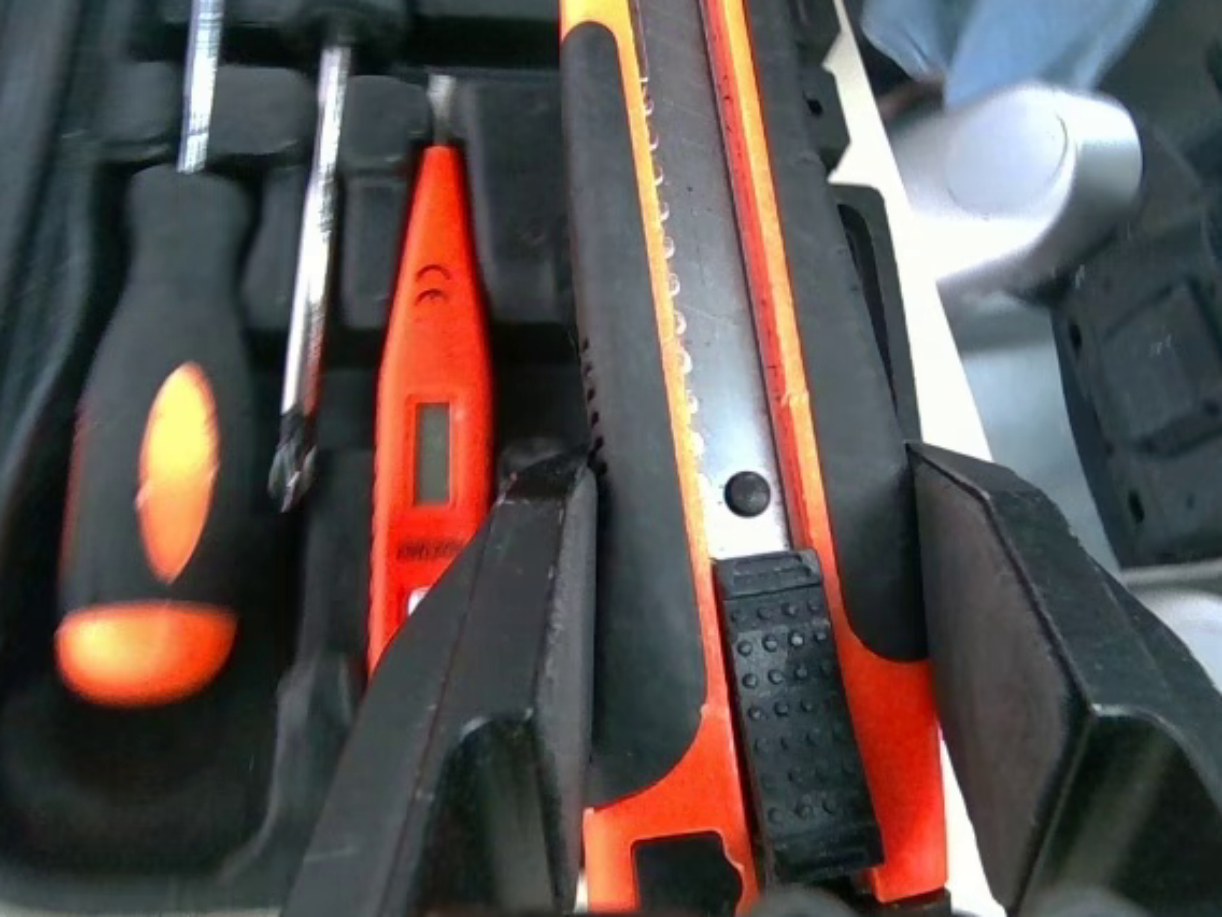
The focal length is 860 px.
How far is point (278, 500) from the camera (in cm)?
12.7
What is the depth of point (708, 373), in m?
0.112
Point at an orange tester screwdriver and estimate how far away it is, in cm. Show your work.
Pixel: (435, 364)
Endpoints: (382, 371), (489, 375)
Apparent size = sqrt((489 - 382)**2 + (375 - 371)**2) = 107 px
Actual size ~ 1.7 cm
Distance from the camera = focal length * actual size / apparent size = 860 * 1.7 / 107 = 13.7 cm
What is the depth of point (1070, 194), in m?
0.338
